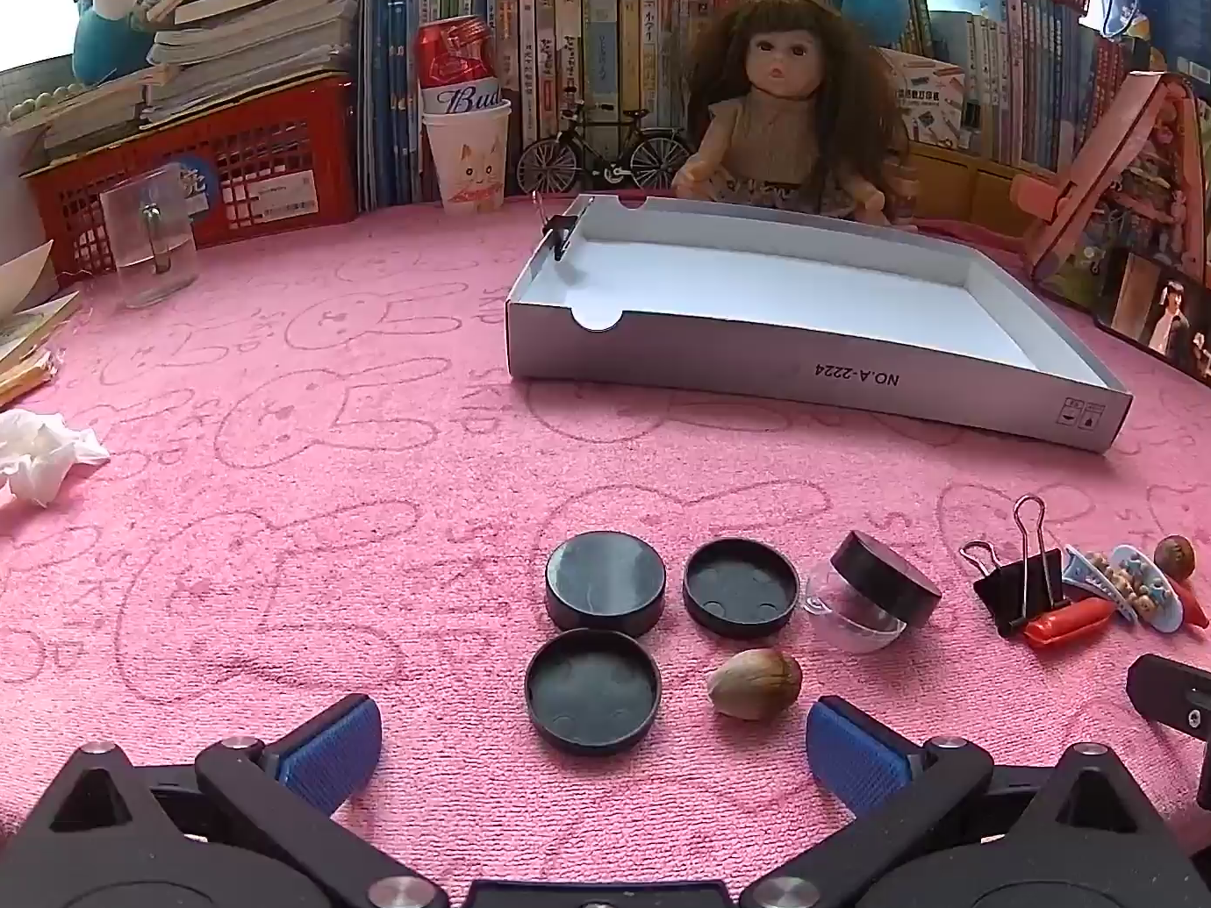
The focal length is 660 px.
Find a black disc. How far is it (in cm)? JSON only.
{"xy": [590, 683], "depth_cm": 16.2}
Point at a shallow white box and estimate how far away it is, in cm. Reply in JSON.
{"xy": [662, 291], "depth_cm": 35.9}
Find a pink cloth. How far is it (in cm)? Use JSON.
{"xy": [331, 497], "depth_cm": 22.0}
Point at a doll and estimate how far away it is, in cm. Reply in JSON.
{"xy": [794, 113], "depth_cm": 44.7}
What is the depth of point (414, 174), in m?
0.53
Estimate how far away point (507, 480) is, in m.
0.23
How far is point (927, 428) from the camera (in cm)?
26.1
